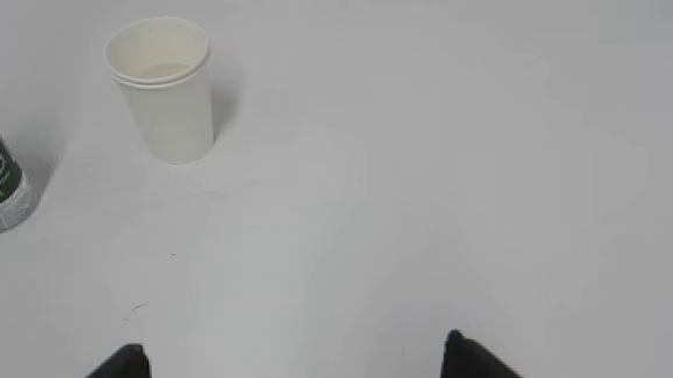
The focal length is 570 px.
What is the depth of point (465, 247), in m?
0.399
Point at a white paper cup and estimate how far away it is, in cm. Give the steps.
Pixel: (156, 57)
Edges: (123, 92), (209, 88)
Span in the image = √((209 − 123)² + (92 − 88)²) = 86 px
True span ≈ 5.6 cm
Depth = focal length × true span ÷ span in the image = 570 × 5.6 ÷ 86 = 37.1 cm
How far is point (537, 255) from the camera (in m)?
0.393
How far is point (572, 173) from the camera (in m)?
0.434
